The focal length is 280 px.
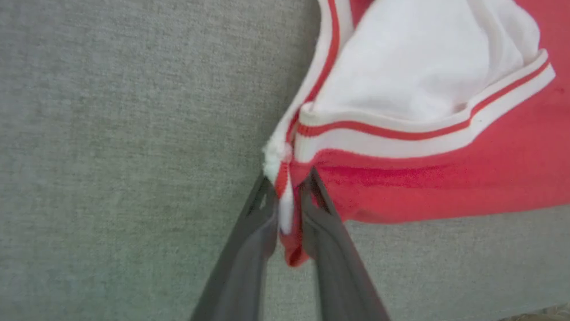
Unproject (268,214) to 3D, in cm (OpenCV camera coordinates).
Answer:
(-0.5, 1.6, 8.3)

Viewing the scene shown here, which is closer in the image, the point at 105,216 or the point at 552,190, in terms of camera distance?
the point at 105,216

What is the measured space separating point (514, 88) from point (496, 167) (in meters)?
0.04

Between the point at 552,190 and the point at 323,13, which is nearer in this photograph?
the point at 323,13

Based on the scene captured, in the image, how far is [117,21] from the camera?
9.7cm

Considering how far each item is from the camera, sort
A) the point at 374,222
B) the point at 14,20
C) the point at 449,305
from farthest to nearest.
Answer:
the point at 449,305
the point at 374,222
the point at 14,20

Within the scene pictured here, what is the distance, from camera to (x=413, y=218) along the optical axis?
0.460 feet

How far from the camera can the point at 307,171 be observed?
4.08 inches

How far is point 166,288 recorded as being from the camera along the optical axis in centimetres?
11.0

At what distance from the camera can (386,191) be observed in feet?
0.43

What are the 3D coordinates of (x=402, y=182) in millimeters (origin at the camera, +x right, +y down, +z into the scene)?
(56, 10, 135)

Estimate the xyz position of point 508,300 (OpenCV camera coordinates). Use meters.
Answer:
(0.142, 0.090, 0.177)

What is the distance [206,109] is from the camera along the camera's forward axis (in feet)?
0.35

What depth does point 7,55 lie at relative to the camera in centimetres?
8.7

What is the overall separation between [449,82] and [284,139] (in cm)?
8.4

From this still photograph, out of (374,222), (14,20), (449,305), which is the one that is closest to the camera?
(14,20)

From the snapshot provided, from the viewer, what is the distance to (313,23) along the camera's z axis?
12.0 centimetres

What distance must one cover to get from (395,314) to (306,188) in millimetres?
102

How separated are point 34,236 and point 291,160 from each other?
95mm

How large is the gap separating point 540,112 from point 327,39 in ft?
0.46

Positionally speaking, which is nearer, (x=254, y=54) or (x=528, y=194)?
(x=254, y=54)

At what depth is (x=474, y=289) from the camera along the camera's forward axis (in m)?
0.16

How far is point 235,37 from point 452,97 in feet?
0.34
